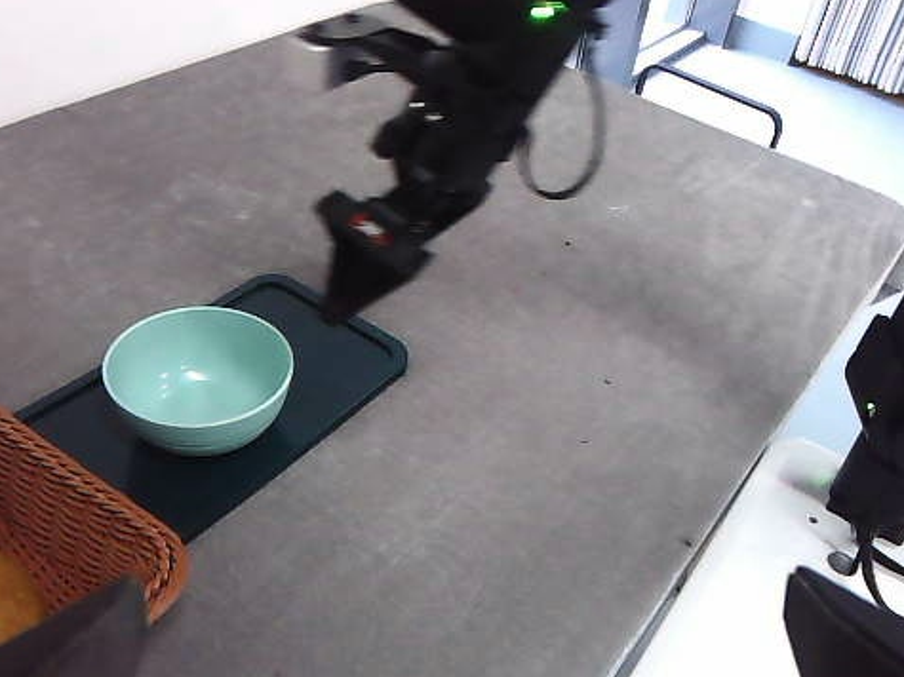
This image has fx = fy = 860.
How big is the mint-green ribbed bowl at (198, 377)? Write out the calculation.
Physical size ~ 12.0 cm
Opposite edges: (103, 381), (290, 381)
Size in pixels = 290 - 103 = 187 px
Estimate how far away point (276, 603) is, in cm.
51.6
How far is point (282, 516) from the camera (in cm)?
56.5
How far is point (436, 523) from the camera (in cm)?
57.3
